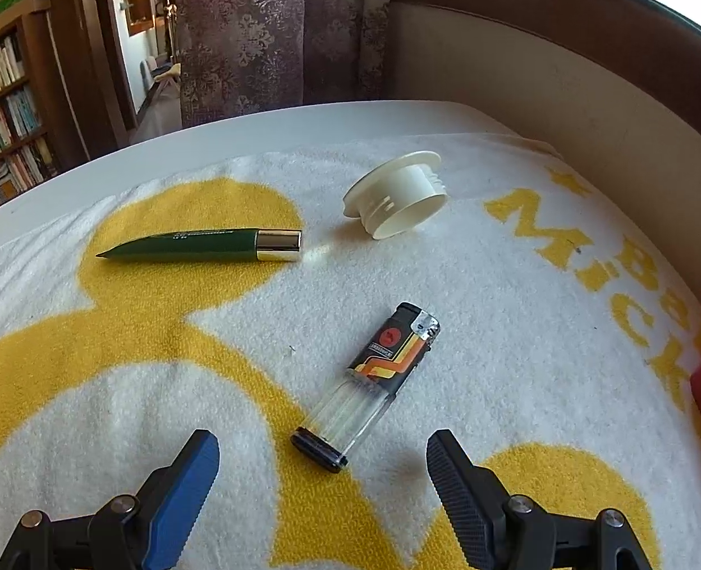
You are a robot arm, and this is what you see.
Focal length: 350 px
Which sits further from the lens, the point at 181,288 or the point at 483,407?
point at 181,288
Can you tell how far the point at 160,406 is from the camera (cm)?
12
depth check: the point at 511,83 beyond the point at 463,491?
Yes
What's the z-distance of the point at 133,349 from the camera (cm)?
14
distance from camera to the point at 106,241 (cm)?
20
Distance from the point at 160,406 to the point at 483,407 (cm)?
14
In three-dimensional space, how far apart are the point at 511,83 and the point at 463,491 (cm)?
56
